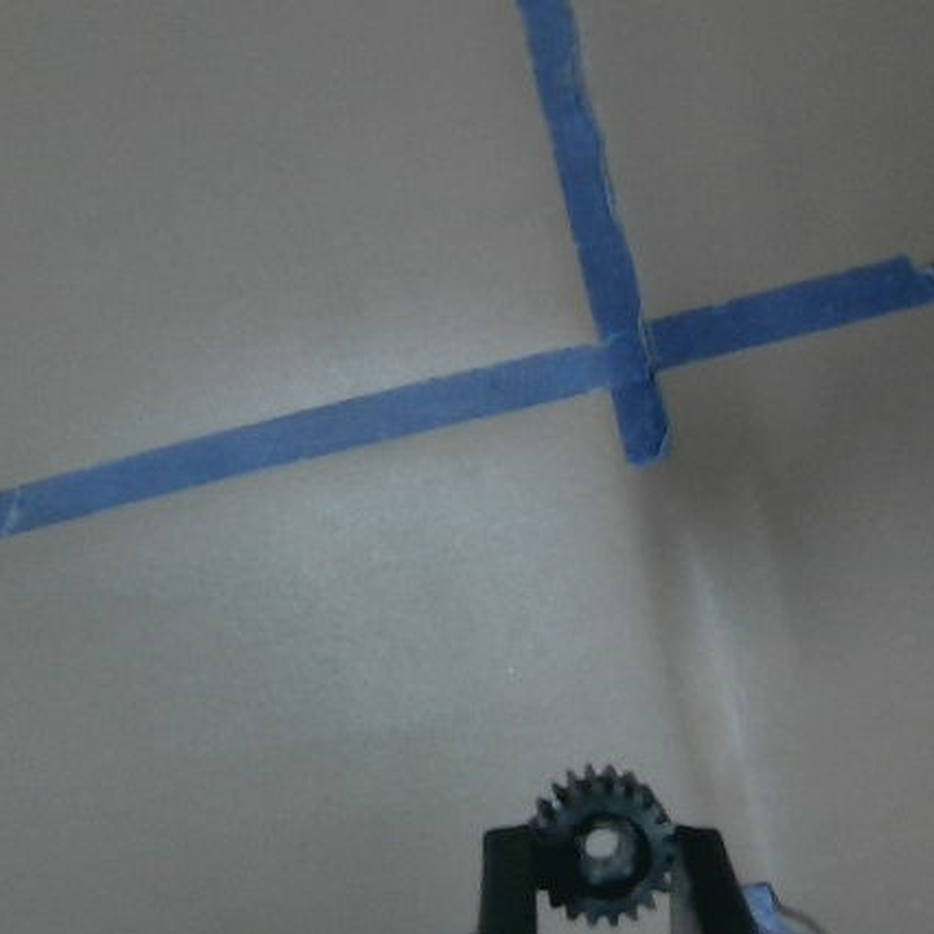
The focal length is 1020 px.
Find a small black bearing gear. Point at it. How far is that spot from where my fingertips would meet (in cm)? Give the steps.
Where the fingertips would meet: at (601, 893), depth ≈ 16.0 cm
Small black bearing gear: at (601, 832), depth ≈ 15.6 cm
Forward = object depth − fingertip depth = 15.6 − 16.0 = -0.4 cm
Right of the fingertips ≈ 0.0 cm
Down from the fingertips ≈ -1.1 cm
Total distance = √(forward² + right² + down²) = √((-0.4)² + 0.0² + (-1.1)²) = 1.2 cm
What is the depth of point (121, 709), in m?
0.237
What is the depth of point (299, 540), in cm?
22.0
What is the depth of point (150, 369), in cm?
21.3
